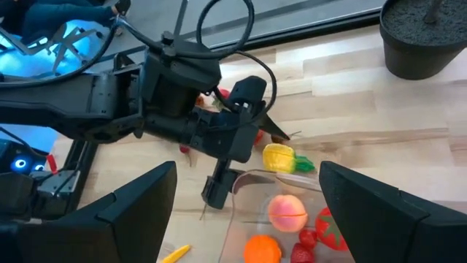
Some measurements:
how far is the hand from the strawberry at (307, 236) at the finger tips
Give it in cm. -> Around 26.7 cm
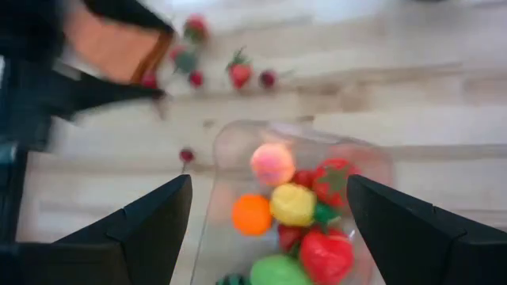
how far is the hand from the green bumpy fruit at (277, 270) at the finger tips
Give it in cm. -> Around 22.0 cm
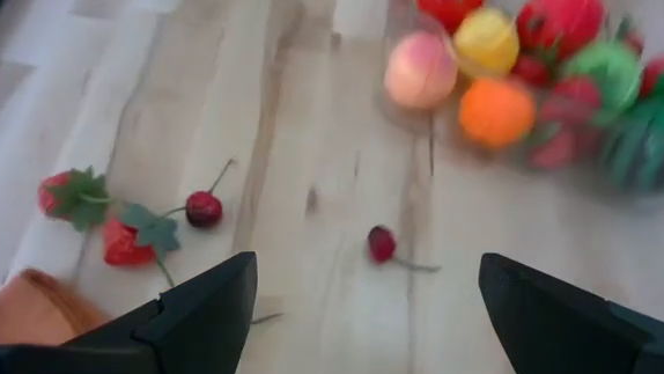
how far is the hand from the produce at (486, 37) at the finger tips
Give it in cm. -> Around 22.3 cm
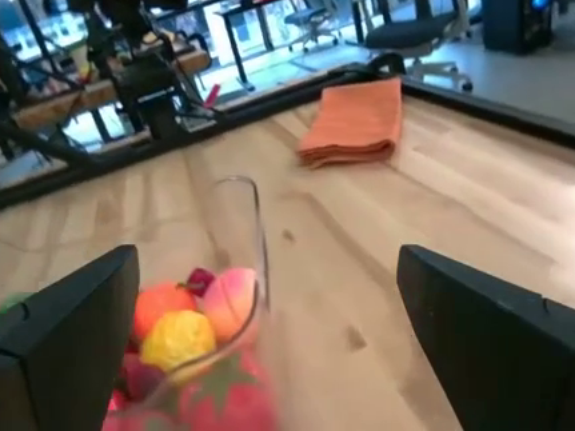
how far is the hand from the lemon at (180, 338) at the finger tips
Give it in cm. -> Around 18.2 cm
